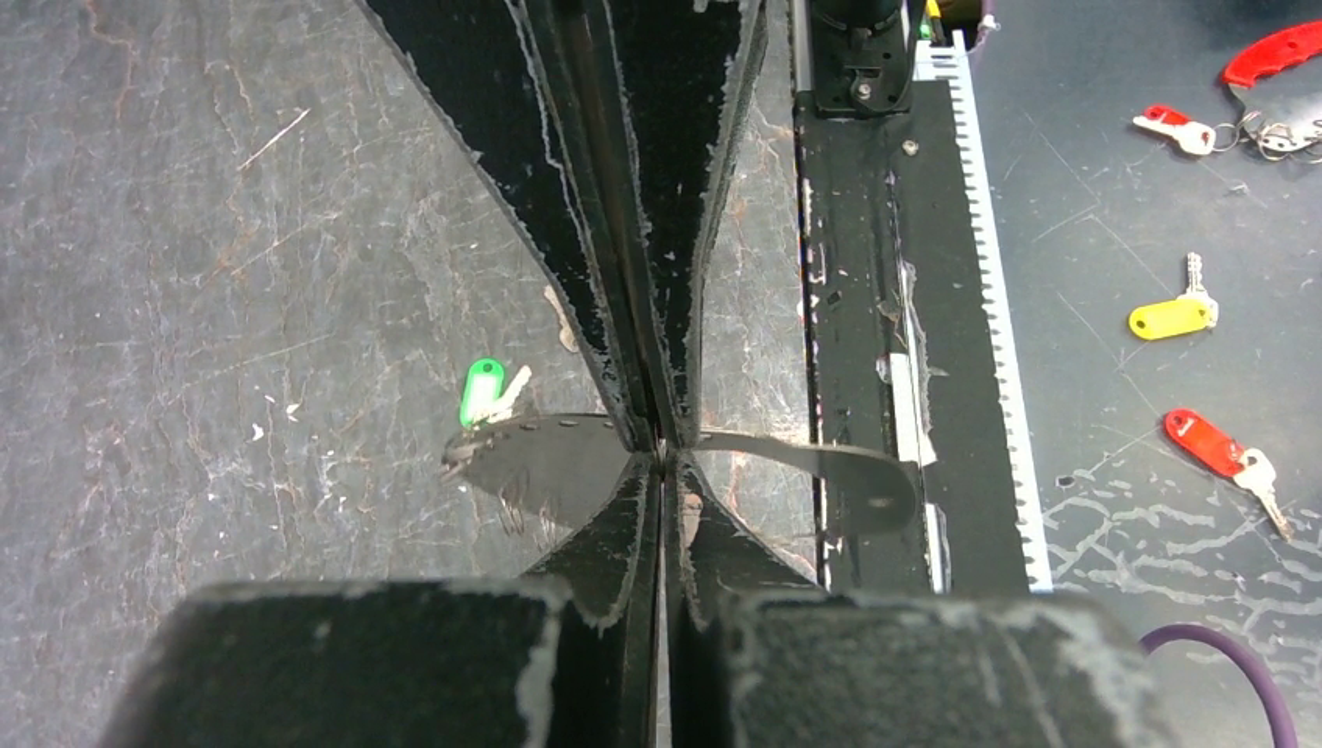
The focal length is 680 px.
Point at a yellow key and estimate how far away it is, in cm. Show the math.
Position in the image: (1173, 318)
Endpoints: (1129, 327), (1210, 310)
Span in the image = √((1210 − 1129)² + (327 − 310)²) = 83 px
Actual span ≈ 5.0 cm
Depth = focal length × actual span / span in the image = 680 × 5.0 / 83 = 41.0 cm
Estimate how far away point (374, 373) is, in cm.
43.7
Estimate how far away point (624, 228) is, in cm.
8.4
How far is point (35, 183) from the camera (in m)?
0.498
